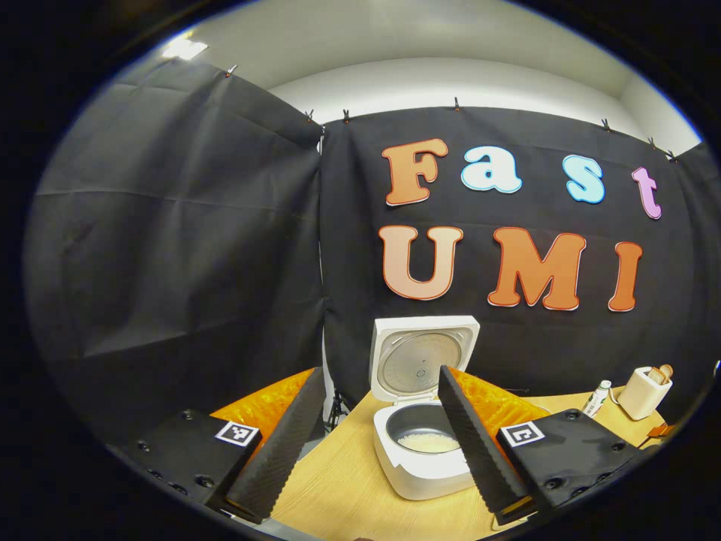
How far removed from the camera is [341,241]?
1053 millimetres

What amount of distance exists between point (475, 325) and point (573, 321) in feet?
1.782

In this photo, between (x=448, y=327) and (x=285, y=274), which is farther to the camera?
(x=285, y=274)

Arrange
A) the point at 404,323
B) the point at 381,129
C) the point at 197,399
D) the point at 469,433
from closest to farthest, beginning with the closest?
the point at 469,433 < the point at 404,323 < the point at 197,399 < the point at 381,129

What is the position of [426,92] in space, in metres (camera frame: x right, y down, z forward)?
(0.312, -1.041, 0.875)

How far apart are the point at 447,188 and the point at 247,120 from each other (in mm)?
839

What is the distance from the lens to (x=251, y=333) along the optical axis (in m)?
0.720

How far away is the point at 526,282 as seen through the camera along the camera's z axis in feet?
2.273

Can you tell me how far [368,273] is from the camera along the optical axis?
1032 millimetres

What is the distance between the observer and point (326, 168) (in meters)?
1.083

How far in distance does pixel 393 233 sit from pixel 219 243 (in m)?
0.646

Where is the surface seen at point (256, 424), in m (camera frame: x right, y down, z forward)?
(-0.049, 0.078, 0.079)

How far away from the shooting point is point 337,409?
3.691 feet

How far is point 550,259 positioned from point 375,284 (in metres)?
0.710

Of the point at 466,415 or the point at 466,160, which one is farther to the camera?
the point at 466,160

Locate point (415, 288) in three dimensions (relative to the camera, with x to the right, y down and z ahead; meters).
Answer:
(0.212, 0.081, 0.902)

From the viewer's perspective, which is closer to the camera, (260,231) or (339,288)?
(260,231)

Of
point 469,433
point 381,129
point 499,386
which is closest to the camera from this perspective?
point 469,433

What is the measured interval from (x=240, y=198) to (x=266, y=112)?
0.472 m

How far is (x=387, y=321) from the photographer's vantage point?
436mm

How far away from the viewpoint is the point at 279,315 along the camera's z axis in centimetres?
84.6

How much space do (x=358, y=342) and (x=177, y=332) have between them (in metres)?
0.770

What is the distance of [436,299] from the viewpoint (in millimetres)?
864
